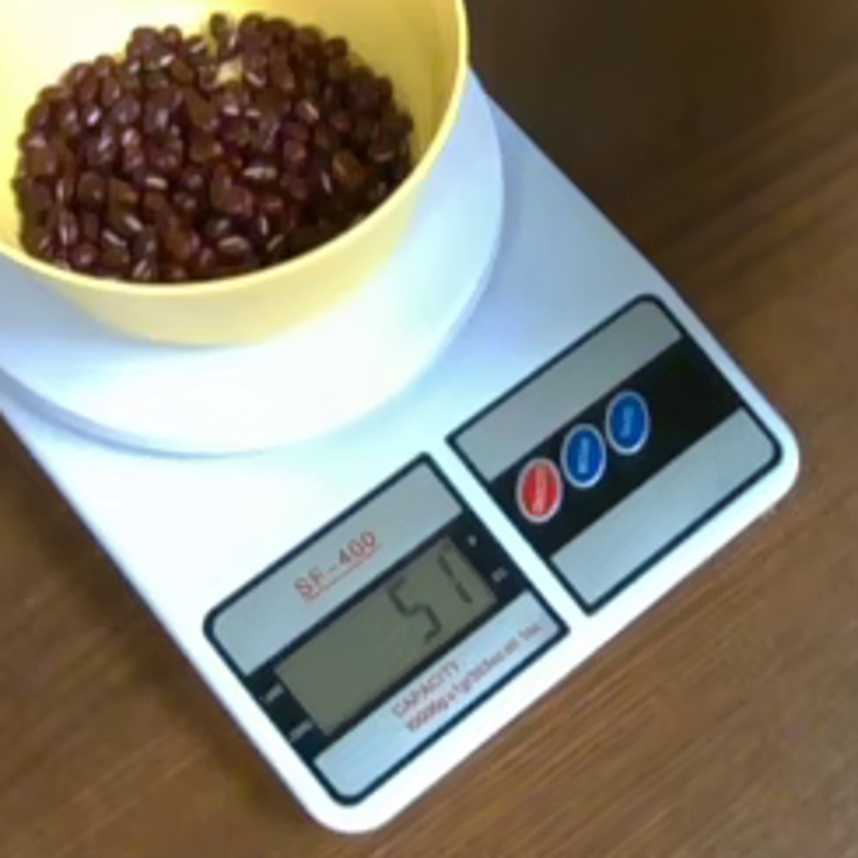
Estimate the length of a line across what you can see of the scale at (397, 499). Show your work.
Actual size ≈ 15.0 cm
Edges: (110, 549), (566, 182)
Size in pixels = sqrt((566 - 110)^2 + (549 - 182)^2) = 585 px
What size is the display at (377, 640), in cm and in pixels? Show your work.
Actual size ≈ 5.1 cm
Edges: (300, 700), (472, 569)
Size in pixels = sqrt((472 - 300)^2 + (700 - 569)^2) = 216 px
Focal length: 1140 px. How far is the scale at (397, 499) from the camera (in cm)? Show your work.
Distance from the camera = focal length * actual size / size in pixels = 1140 * 15.0 / 585 = 29.2 cm
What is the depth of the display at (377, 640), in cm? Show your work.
Distance from the camera = focal length * actual size / size in pixels = 1140 * 5.1 / 216 = 26.9 cm
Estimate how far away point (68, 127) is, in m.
0.270
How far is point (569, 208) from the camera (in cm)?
29.8
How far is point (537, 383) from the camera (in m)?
0.284
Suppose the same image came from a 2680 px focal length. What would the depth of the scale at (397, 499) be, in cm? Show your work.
Distance from the camera = focal length * actual size / size in pixels = 2680 * 15.0 / 585 = 68.7 cm
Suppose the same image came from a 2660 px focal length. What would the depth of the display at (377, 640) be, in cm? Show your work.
Distance from the camera = focal length * actual size / size in pixels = 2660 * 5.1 / 216 = 62.8 cm
